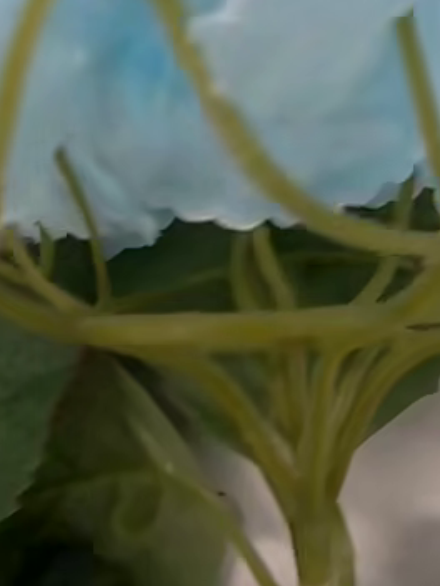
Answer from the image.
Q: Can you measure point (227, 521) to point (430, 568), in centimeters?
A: 3.5 centimeters
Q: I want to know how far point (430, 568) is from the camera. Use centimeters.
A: 10.8 centimeters
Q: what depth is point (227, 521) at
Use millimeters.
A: 117 millimeters
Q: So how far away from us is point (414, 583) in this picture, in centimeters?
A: 10.9 centimeters
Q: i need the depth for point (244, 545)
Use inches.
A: 4.6 inches
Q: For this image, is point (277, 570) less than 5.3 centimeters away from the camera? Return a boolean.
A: false
